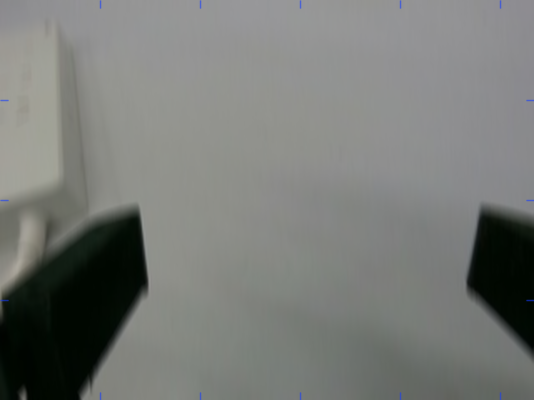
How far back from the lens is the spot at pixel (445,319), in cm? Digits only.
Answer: 12.8
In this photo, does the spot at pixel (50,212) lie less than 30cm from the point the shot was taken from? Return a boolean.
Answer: True
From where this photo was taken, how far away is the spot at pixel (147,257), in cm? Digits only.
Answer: 16.0
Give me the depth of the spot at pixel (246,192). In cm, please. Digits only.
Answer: 18.0
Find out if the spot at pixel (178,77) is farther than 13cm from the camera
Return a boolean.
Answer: True
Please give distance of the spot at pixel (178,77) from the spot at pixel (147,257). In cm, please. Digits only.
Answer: 15.7
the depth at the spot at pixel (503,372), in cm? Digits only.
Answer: 11.5
